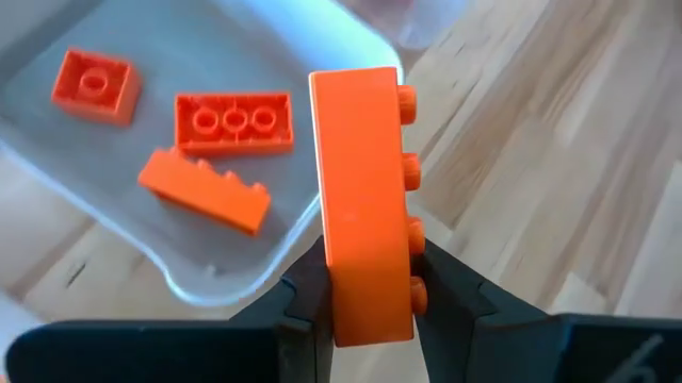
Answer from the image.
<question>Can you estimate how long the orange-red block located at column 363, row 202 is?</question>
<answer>6.6 centimetres</answer>
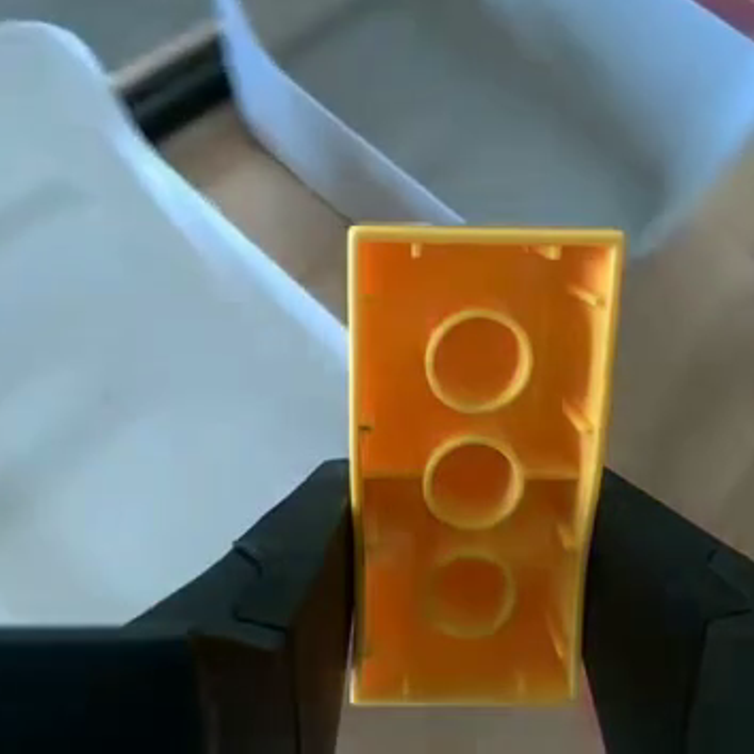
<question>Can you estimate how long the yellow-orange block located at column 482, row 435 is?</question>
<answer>6.1 centimetres</answer>
